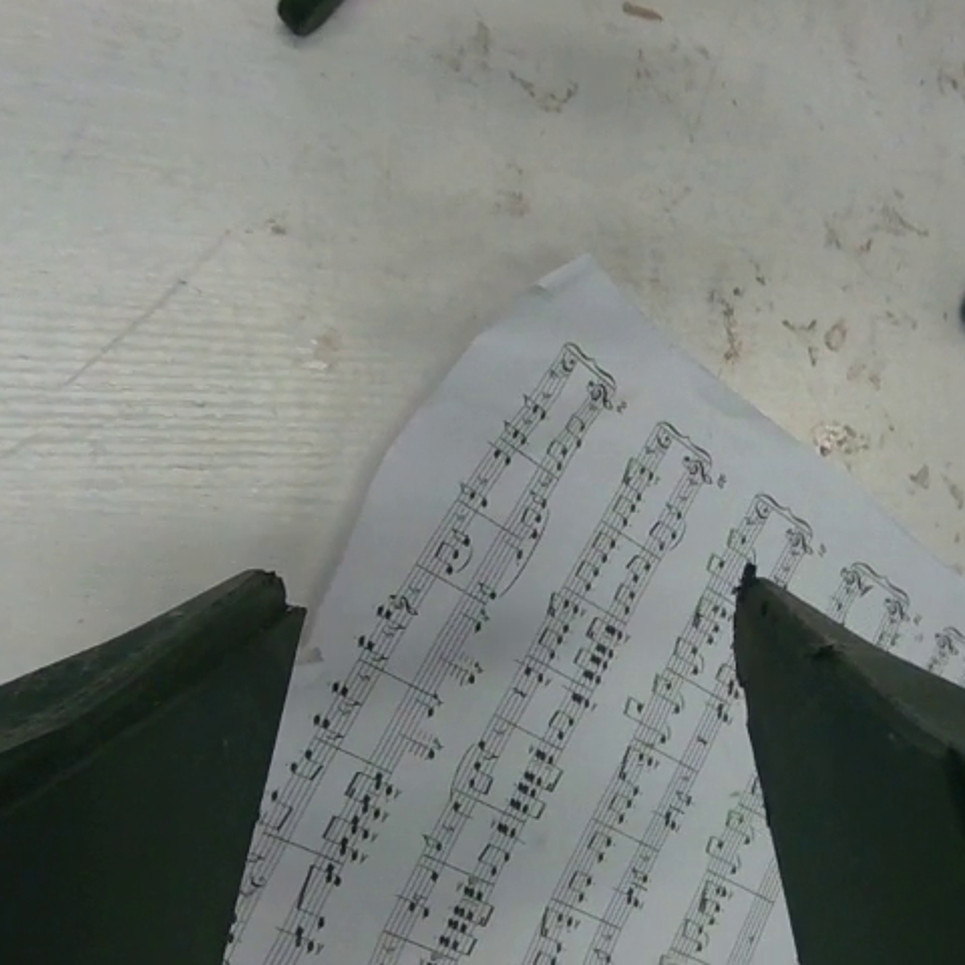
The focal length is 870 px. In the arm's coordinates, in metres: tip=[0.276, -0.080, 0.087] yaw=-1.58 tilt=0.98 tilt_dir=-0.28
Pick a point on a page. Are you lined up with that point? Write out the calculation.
Page: pixel (509, 819)
Where the gripper would land if it went straight down: (403, 570)
Offset right in the image ≈ 0.031 m
Offset up in the image ≈ -0.067 m
Image right, in the arm's axes = (cos(yaw), sin(yaw)) = (cos(-1.58), sin(-1.58)) = (-0.009, -1.000)
Image up, in the arm's axes = (-sin(yaw), cos(yaw)) = (1.000, -0.009)
Move = offset right × image right + offset up × image up = 0.031 × (-0.009, -1.000) + (-0.067) × (1.000, -0.009) = (-0.067, -0.030) m
New position = tip + move = (0.276, -0.080) + (-0.067, -0.030) = (0.209, -0.110) m
Distance to move = √((-0.067)² + (-0.030)²) = 0.073 m
Lined up (within 0.02 m)? 0.073 ≥ 0.02, so no
